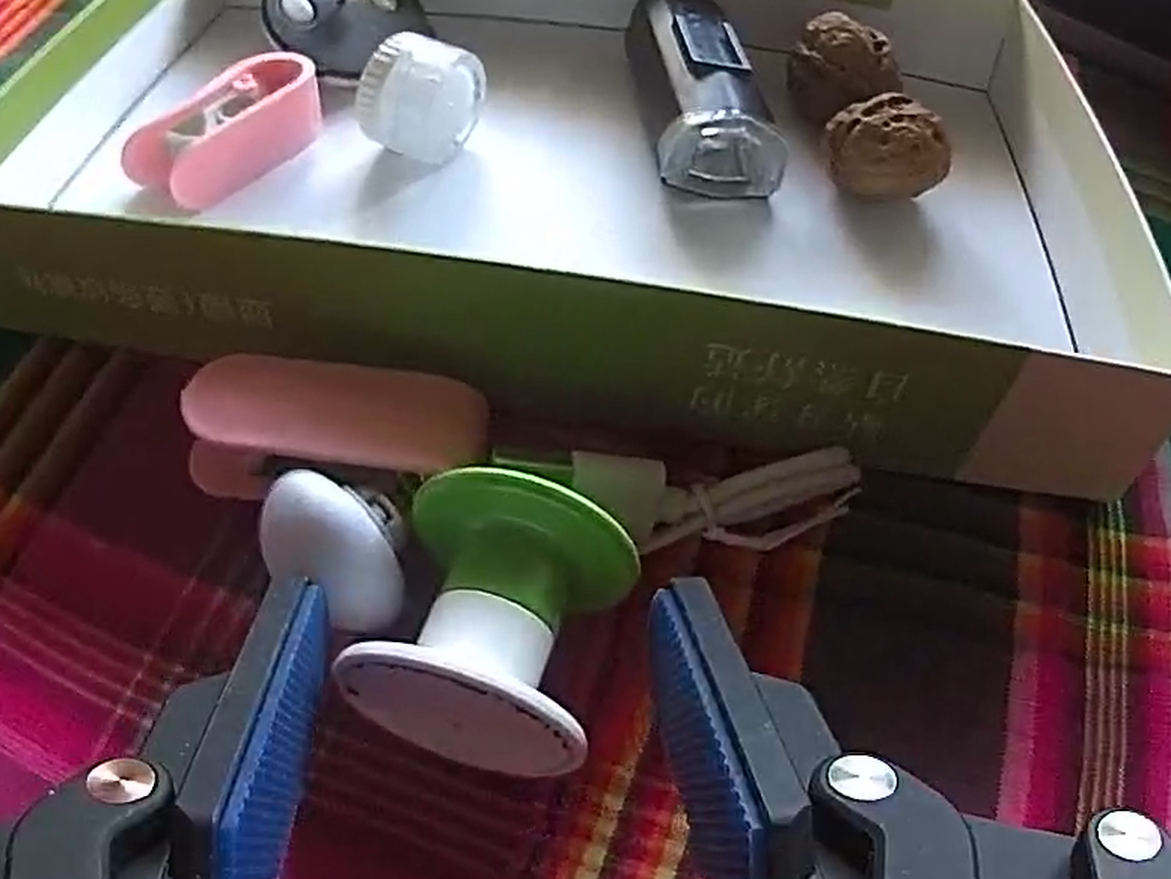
**Which direction, as seen by the camera, would carry the pink clip seen at (x=247, y=122) away from the white cap seen at (x=424, y=89) rather than toward it: left or right?**
left

**If the arm slides the white cap seen at (x=424, y=89) to the right in the image, does that move it away from or toward the pink clip seen at (x=247, y=122)?**
away from

